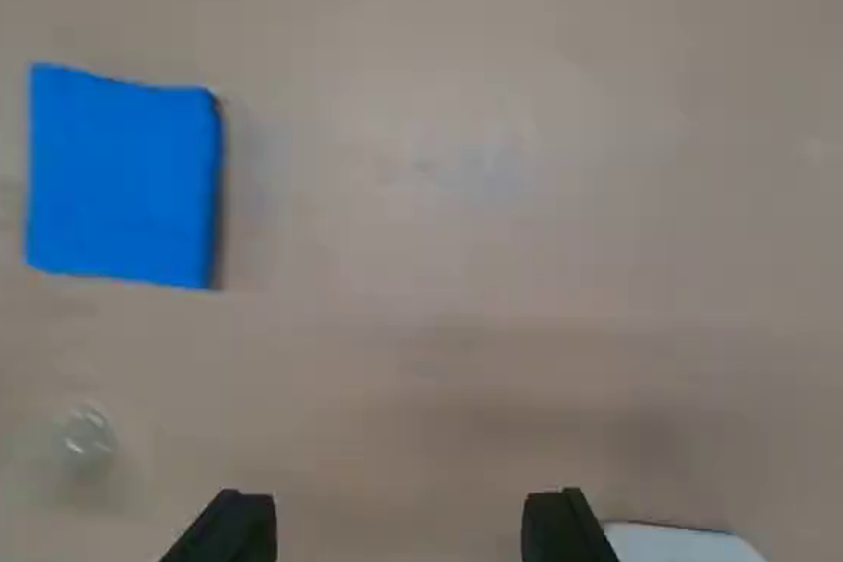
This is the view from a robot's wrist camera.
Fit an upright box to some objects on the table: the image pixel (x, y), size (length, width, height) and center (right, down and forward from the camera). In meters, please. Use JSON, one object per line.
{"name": "blue folded cloth", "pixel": [125, 176], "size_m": [0.183, 0.180, 0.043], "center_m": [-0.273, -0.094, 0.561]}

